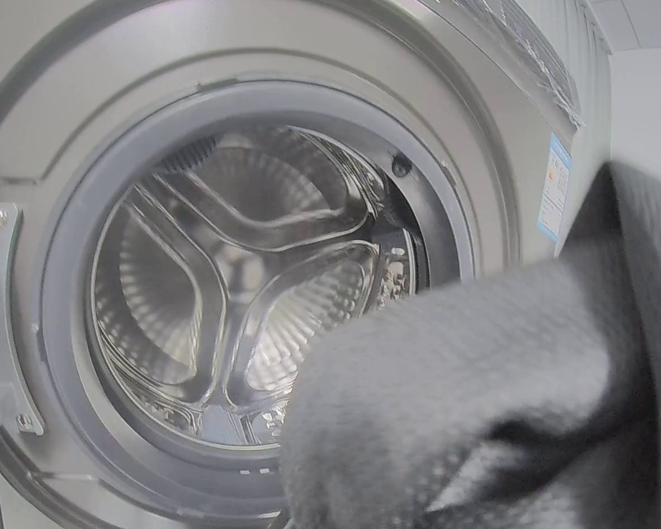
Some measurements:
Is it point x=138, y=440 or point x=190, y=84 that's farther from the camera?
point x=138, y=440
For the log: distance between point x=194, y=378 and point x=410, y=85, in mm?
468
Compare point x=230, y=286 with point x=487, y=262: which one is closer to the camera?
point x=487, y=262
